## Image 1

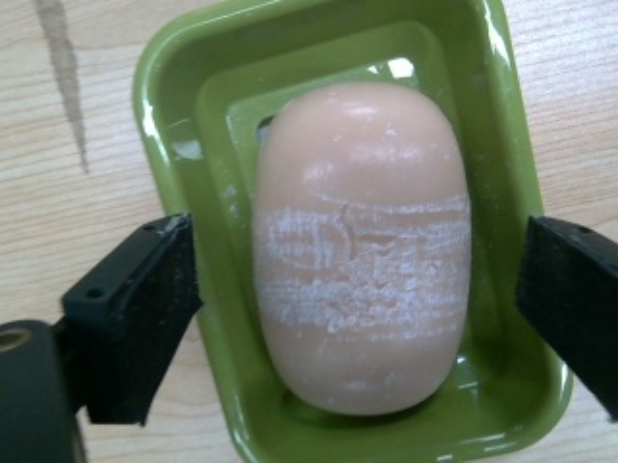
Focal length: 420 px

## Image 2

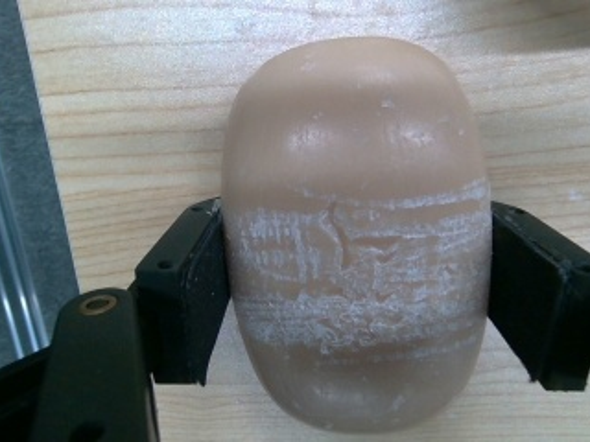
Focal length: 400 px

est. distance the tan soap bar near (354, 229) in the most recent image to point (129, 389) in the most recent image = 1.6 inches
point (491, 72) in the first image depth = 3.8 inches
